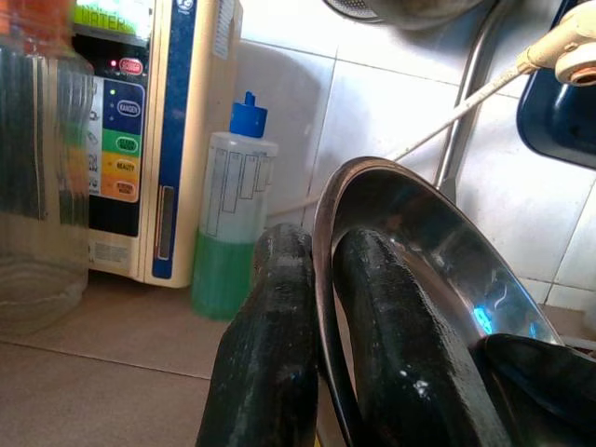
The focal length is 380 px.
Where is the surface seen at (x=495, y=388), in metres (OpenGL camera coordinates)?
(0.095, -0.080, -0.181)

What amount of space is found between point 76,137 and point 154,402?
0.690ft

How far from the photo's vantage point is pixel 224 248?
33.0cm

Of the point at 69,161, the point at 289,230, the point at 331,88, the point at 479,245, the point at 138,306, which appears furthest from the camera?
the point at 331,88

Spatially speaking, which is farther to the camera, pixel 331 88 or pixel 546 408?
pixel 331 88

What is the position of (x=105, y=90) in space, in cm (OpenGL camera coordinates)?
(-15.6, 10.6, -29.9)

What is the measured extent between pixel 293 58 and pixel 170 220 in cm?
26.7

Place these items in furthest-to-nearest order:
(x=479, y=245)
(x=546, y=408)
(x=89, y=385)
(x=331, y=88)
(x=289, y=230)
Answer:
(x=331, y=88) → (x=89, y=385) → (x=479, y=245) → (x=546, y=408) → (x=289, y=230)

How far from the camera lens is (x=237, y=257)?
13.24 inches

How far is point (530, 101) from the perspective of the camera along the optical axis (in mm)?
465

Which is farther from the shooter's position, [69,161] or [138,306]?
[138,306]

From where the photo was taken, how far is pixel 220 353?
6.3 centimetres

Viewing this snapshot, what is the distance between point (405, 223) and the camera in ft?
0.65

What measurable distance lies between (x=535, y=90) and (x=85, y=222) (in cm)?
52.1

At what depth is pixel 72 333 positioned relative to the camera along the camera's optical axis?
298mm

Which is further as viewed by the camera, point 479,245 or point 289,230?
point 479,245

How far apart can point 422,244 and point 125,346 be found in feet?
0.79

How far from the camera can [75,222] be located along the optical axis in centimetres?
31.1

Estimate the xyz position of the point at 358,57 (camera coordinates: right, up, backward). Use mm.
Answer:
(72, 207, -467)

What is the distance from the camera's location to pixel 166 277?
34.8 cm

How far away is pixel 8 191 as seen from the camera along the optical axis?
0.881 feet

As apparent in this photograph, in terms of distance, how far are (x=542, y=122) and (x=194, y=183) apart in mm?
425

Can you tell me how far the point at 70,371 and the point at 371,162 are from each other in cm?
25.3
